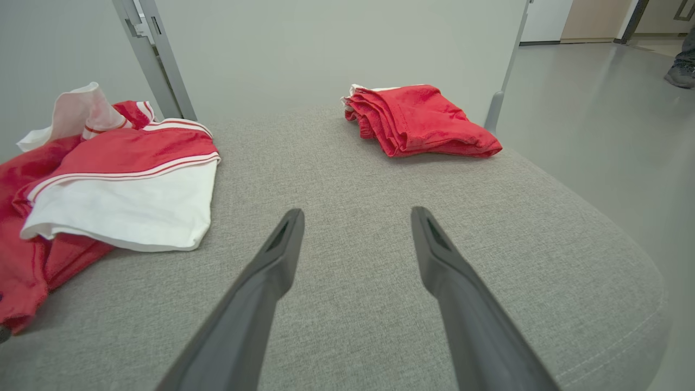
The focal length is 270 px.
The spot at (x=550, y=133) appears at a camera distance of 1779 millimetres.
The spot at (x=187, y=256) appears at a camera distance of 210 millimetres.
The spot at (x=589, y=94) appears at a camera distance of 2237 millimetres.
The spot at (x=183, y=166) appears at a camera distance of 279 millimetres.
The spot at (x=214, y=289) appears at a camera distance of 191 millimetres.
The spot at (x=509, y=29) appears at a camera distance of 802 millimetres.
